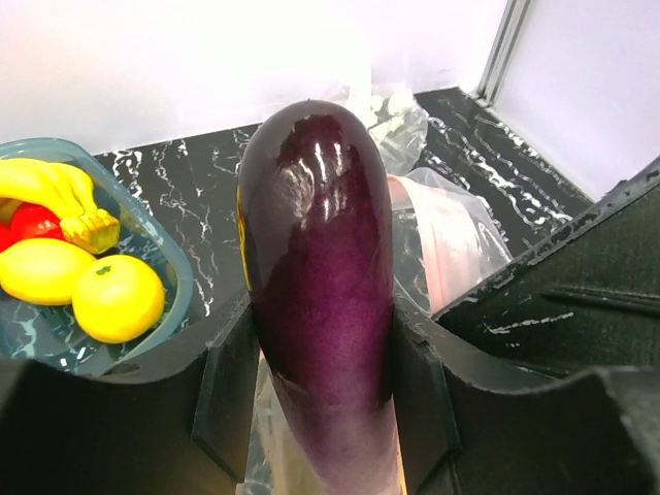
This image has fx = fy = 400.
> Can you see whether the surface at (21, 85) or the surface at (512, 366) is farther from the camera?
the surface at (21, 85)
> Based on this photo, what's the distance between the surface at (235, 218) and the surface at (369, 60)?
approximately 35.3 cm
> Which object, the surface at (369, 60) or the surface at (393, 156), has more distance to the camera?
the surface at (369, 60)
